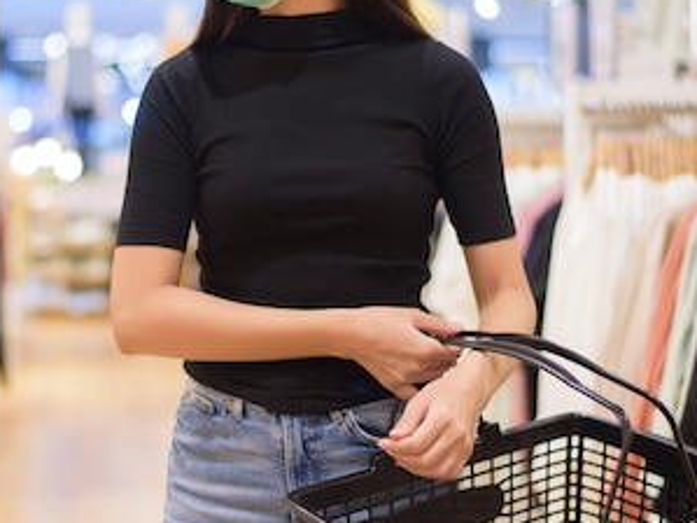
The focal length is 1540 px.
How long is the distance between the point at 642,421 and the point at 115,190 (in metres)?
9.18

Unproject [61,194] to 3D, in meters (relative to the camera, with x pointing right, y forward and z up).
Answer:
(-2.18, 11.58, 0.51)

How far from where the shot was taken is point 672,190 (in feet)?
10.0

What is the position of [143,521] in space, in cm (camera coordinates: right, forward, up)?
(-68, 505, -86)

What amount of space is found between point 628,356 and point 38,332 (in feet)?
27.6

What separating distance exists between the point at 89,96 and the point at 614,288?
1027cm

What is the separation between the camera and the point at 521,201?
4082 millimetres

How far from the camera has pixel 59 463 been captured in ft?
19.9

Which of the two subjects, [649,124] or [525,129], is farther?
[525,129]

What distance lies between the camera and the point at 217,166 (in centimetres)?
145

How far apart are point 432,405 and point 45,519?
4.01m

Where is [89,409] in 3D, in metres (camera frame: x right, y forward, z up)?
(-1.26, 7.41, -0.72)

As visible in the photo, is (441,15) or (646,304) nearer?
(646,304)

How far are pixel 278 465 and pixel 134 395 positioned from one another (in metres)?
6.49

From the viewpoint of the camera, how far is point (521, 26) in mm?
18536

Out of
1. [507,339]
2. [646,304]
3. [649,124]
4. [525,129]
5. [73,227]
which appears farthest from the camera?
[73,227]

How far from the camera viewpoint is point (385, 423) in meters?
1.47

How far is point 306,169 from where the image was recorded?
1.42 meters

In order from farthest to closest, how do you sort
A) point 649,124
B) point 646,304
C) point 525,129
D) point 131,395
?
1. point 131,395
2. point 525,129
3. point 649,124
4. point 646,304

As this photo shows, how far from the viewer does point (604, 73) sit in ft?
12.9

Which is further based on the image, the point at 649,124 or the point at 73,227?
the point at 73,227

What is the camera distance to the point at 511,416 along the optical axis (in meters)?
3.73

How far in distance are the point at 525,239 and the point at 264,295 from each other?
7.70 ft
